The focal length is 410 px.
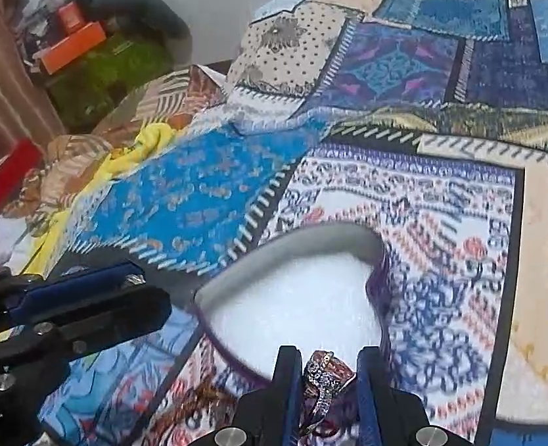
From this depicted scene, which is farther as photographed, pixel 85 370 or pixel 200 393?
pixel 85 370

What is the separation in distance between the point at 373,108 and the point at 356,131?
154 mm

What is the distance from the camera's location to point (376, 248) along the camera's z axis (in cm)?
19.8

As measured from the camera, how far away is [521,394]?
14.5 cm

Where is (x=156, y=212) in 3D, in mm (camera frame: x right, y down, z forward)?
(-101, -10, 337)

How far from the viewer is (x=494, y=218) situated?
0.764 ft

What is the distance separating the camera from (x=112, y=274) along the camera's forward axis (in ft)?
0.485

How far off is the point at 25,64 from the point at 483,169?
2.017m

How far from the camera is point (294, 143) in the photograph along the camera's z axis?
0.398 m

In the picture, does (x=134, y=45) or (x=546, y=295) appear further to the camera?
(x=134, y=45)

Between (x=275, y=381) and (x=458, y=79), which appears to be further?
(x=458, y=79)

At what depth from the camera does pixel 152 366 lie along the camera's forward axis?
0.742ft

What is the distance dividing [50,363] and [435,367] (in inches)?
6.22

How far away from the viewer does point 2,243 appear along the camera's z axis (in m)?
0.785

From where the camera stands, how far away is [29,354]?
9.9 centimetres

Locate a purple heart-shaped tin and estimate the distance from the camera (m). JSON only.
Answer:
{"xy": [296, 253], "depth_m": 0.224}

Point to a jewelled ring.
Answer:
(326,385)

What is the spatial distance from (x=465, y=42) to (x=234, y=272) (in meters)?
0.594

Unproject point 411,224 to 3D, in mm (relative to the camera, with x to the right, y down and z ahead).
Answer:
(87, 0, 249)
